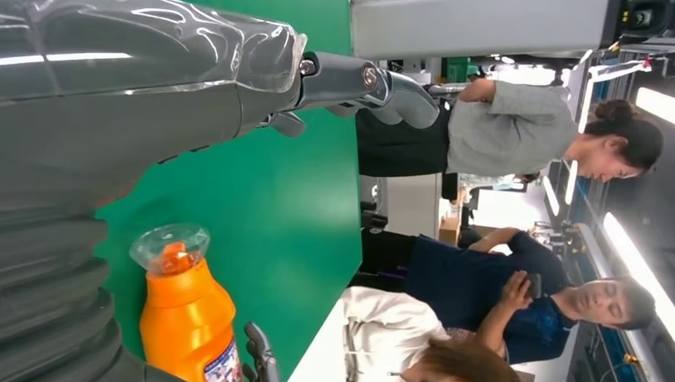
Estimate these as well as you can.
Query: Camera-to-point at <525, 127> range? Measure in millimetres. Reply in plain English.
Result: The estimated depth of the point at <525, 127> from the camera is 1041 mm.
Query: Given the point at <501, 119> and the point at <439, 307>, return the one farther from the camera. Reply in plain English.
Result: Comparing the point at <501, 119> with the point at <439, 307>, the object at greater depth is the point at <439, 307>.
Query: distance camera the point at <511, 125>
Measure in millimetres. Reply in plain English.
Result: The camera is separated from the point at <511, 125> by 1052 mm.
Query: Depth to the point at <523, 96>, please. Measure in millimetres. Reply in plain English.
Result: The point at <523, 96> lies at roughly 1007 mm from the camera.
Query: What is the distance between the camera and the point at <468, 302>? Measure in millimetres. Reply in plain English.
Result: From the viewpoint of this photo, the point at <468, 302> is 1318 mm away.
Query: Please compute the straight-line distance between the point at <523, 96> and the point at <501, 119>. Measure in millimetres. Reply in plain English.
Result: Straight-line distance, the point at <523, 96> to the point at <501, 119>: 87 mm.
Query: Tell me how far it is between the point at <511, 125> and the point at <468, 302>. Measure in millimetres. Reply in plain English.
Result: distance from the point at <511, 125> to the point at <468, 302> is roughly 664 mm
